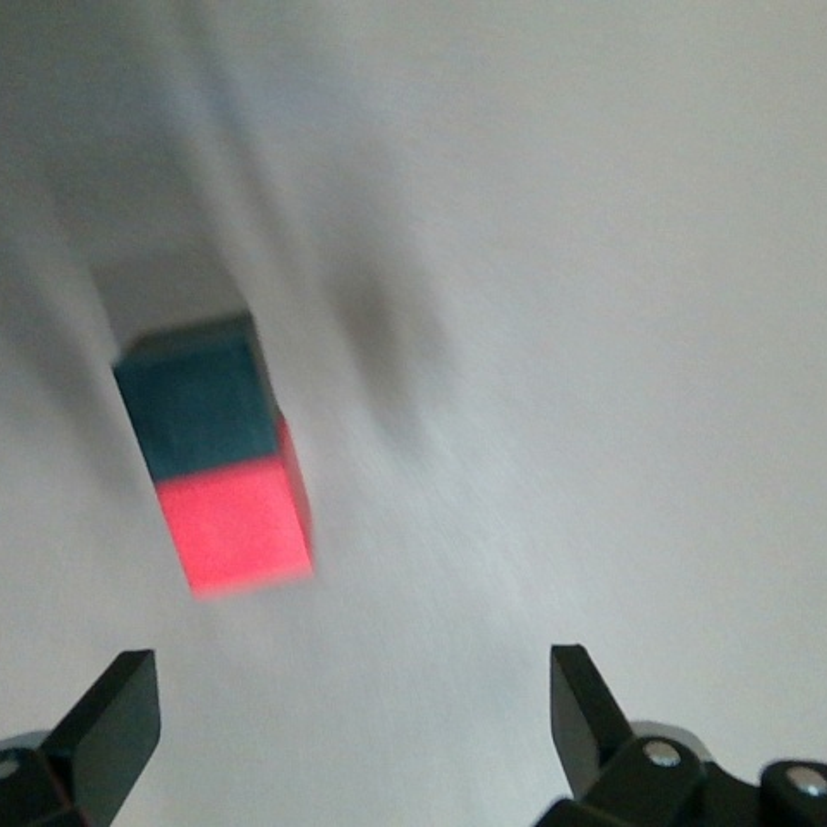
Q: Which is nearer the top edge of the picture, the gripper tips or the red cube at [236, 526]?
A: the red cube at [236, 526]
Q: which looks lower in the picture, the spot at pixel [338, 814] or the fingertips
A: the spot at pixel [338, 814]
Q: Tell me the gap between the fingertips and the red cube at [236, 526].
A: roughly 2 inches
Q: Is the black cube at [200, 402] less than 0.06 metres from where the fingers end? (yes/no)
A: no
